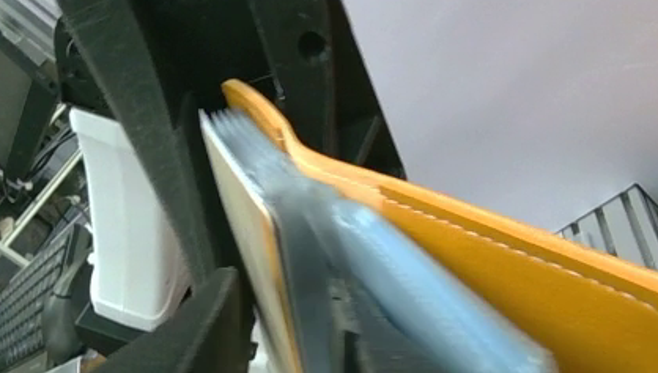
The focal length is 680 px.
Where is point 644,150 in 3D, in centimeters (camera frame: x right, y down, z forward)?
(31.0, -3.5, 67.1)

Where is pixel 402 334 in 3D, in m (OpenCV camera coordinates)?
(0.012, 0.024, 0.111)

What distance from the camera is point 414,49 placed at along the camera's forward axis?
0.648 m

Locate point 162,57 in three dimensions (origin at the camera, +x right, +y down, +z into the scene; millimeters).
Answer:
(-48, -37, 197)

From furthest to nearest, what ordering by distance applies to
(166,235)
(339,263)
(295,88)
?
(166,235), (295,88), (339,263)

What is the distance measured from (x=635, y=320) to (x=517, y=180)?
0.628 meters

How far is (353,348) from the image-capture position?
9.9cm

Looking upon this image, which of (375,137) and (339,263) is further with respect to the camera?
(375,137)

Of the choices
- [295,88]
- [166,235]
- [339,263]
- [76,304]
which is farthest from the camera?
[76,304]

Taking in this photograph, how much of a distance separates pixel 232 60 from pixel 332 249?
0.305ft

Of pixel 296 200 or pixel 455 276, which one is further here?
pixel 296 200

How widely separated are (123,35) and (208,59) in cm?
2.6

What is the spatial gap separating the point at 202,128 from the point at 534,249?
113mm

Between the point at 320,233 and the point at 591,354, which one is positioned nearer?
the point at 591,354

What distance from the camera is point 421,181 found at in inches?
28.78

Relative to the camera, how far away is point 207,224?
0.188 metres

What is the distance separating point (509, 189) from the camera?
2.369 ft

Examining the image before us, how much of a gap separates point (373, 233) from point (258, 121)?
0.070m

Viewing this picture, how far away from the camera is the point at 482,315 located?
0.346 ft

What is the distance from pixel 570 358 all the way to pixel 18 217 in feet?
14.990

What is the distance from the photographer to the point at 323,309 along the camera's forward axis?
0.441 ft

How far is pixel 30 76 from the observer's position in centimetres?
54.1

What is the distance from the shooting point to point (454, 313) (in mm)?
107
